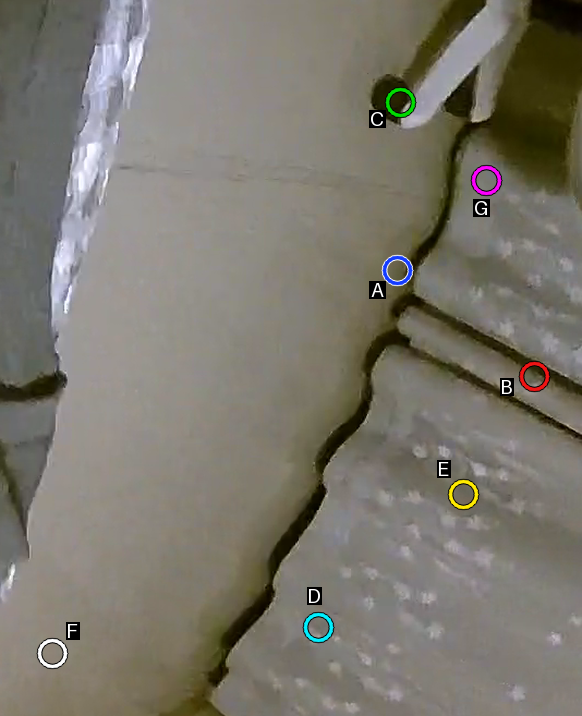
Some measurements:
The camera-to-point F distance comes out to 1.3 m.
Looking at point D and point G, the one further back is point D.
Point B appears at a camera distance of 1.6 m.
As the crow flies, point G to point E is 0.6 m.
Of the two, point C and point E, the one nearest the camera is point C.
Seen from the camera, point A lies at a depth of 1.7 m.
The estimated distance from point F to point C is 1.1 m.
